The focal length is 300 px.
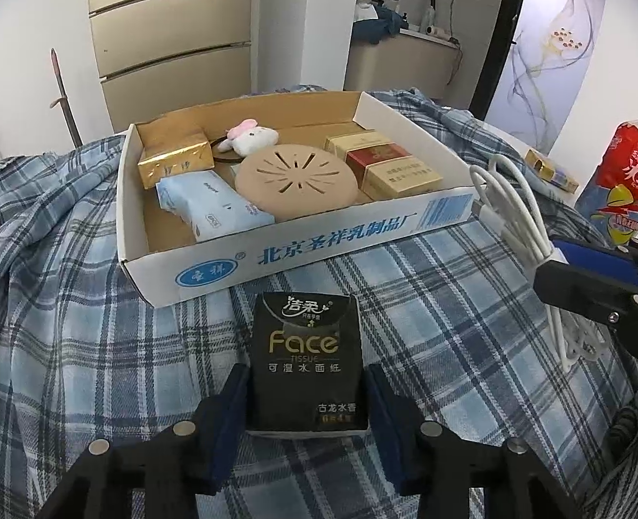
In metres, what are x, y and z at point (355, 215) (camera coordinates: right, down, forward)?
(0.019, -0.023, 0.155)

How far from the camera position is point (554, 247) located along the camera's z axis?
102 mm

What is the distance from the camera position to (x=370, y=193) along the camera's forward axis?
21.9 cm

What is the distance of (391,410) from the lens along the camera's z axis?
84 mm

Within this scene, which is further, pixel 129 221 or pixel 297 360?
pixel 129 221

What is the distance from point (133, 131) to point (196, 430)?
0.240 metres

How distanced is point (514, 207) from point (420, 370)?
91 millimetres

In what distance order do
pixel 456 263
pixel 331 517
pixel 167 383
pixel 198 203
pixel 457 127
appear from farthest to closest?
pixel 457 127 → pixel 456 263 → pixel 198 203 → pixel 167 383 → pixel 331 517

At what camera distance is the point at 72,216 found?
0.591 feet

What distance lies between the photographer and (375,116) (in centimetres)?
28.7

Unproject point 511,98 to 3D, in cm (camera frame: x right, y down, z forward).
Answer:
(119.6, -104.4, 139.3)

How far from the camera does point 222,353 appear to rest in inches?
5.04

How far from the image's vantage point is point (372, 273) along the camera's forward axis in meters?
0.177

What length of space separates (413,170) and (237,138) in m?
0.141

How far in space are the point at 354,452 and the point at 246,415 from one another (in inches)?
2.00

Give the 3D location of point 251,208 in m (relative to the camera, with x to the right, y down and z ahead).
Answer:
(-0.036, -0.028, 0.157)

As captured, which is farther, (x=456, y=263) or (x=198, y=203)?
(x=456, y=263)

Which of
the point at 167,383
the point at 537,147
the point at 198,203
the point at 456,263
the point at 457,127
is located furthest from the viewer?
the point at 537,147

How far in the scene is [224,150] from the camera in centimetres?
24.6

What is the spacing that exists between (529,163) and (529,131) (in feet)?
5.161

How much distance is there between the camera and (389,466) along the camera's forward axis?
2.71 inches

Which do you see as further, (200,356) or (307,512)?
(200,356)

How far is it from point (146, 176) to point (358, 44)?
139.4 cm
